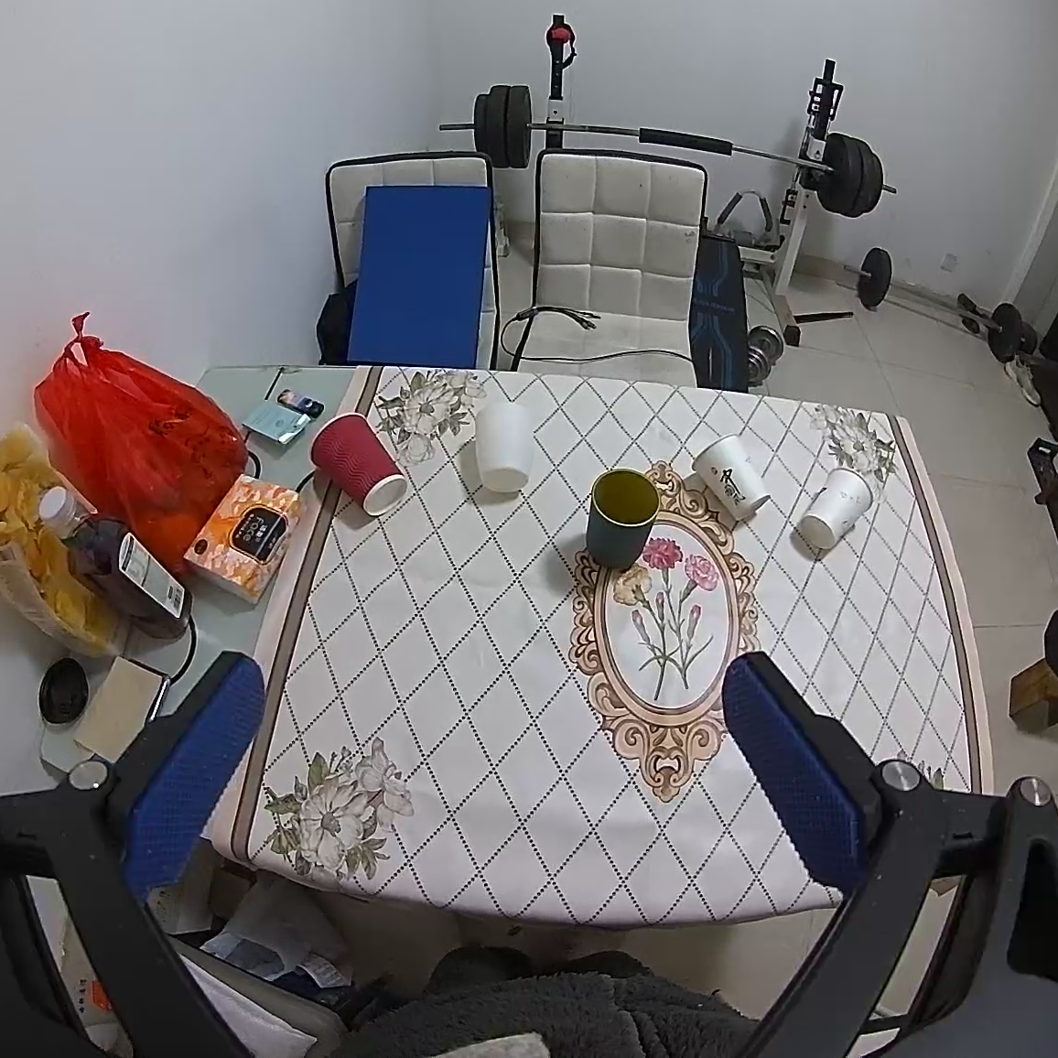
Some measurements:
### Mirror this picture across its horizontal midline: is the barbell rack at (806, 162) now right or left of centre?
right

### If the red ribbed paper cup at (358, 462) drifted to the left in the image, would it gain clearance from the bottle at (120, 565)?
no

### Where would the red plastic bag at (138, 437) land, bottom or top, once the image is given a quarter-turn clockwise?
top

